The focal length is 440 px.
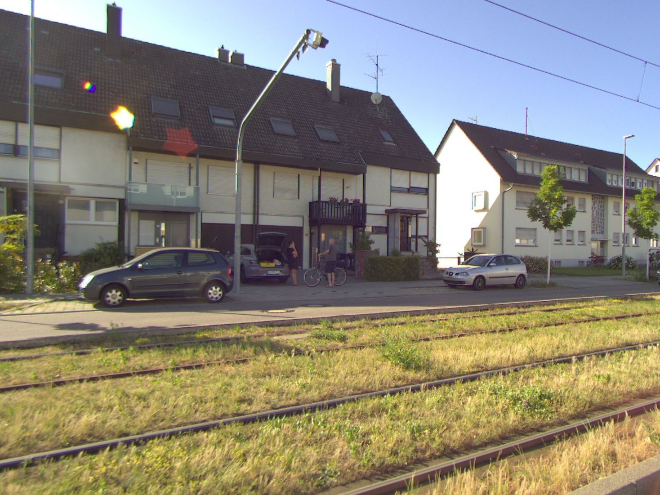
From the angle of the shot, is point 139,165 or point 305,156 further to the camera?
point 305,156

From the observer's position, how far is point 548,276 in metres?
22.5

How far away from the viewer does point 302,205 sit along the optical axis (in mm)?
24255

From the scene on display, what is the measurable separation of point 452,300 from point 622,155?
44.2 meters

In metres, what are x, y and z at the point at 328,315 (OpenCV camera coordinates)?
(-0.02, 1.33, 9.04)

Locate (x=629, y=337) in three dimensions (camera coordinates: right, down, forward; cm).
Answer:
(498, 144, 712)

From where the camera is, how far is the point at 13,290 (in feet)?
43.6

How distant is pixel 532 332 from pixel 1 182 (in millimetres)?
19131

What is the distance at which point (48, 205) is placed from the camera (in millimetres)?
19115

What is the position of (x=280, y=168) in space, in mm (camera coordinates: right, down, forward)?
(-2601, -4060, 23711)

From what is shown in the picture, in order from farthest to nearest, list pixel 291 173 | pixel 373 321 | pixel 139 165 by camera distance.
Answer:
pixel 291 173 > pixel 139 165 > pixel 373 321

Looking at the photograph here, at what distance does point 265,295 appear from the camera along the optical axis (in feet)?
43.8

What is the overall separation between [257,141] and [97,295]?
12816mm

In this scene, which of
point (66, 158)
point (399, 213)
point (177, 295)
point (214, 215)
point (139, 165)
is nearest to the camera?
point (177, 295)

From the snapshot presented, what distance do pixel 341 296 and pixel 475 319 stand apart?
5154 mm

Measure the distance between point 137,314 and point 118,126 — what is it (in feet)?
43.9

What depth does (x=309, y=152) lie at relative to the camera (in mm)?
23297

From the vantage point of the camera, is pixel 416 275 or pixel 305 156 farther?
pixel 305 156

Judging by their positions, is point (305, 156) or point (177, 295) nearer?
point (177, 295)

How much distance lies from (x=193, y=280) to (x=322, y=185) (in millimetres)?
13764

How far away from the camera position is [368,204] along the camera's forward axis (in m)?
26.3

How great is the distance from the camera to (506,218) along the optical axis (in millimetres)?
31731

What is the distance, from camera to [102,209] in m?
20.1
